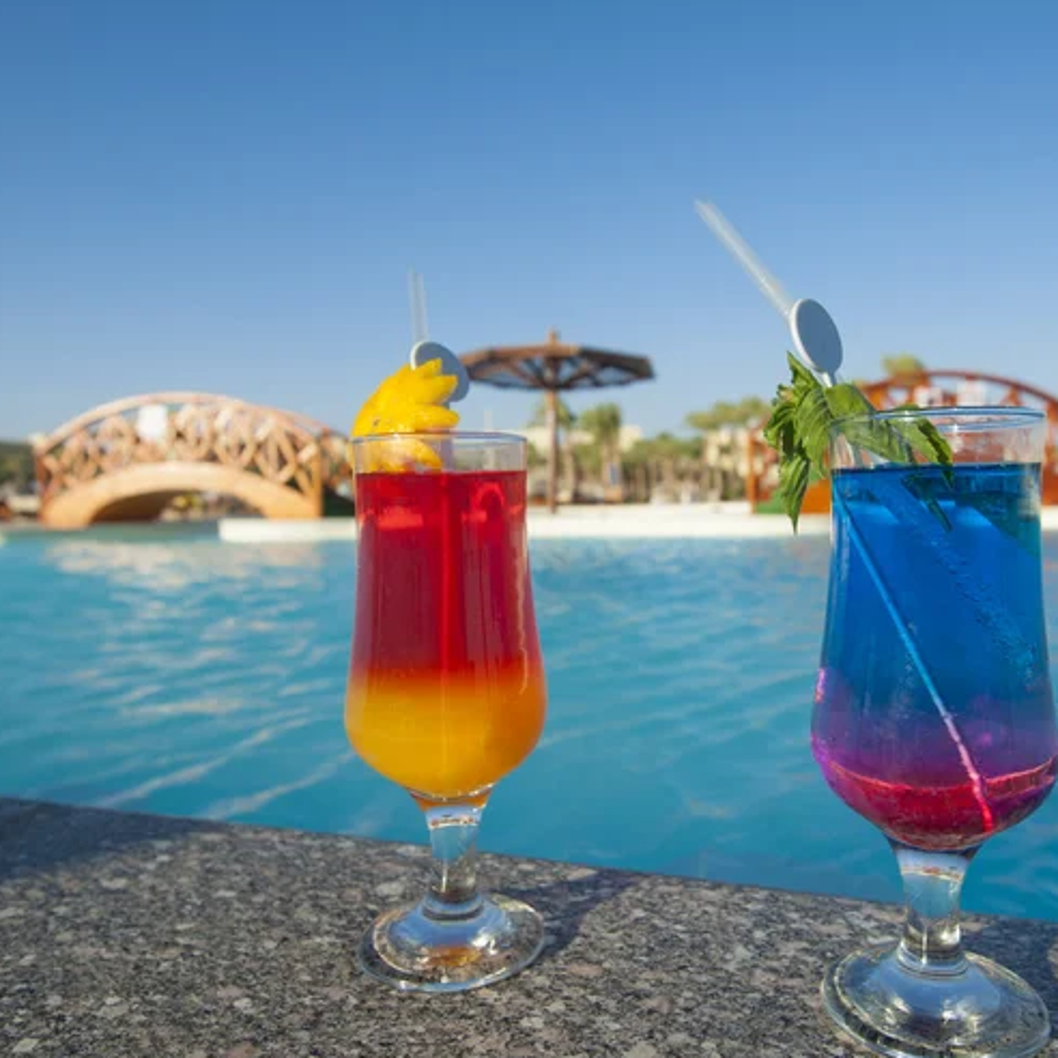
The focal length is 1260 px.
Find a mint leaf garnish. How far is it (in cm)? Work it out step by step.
Location: (856, 429)
Endpoints: (768, 422), (951, 456)
Apparent size = sqrt((951 - 768)**2 + (456 - 422)**2) = 186 px
Actual size ~ 5.4 cm
Depth = focal length * actual size / apparent size = 1260 * 5.4 / 186 = 36.6 cm
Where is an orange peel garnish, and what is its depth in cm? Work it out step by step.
Location: (407, 418)
Endpoints: (375, 469), (439, 360)
Apparent size = sqrt((439 - 375)**2 + (469 - 360)**2) = 126 px
Actual size ~ 4.4 cm
Depth = focal length * actual size / apparent size = 1260 * 4.4 / 126 = 44.0 cm
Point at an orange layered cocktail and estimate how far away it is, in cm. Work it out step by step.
Location: (441, 663)
Endpoints: (435, 347), (454, 985)
Apparent size = sqrt((454 - 435)**2 + (985 - 347)**2) = 638 px
Actual size ~ 21.5 cm
Depth = focal length * actual size / apparent size = 1260 * 21.5 / 638 = 42.5 cm
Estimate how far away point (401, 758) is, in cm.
41.0
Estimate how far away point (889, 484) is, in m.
0.35
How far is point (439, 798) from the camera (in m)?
0.42
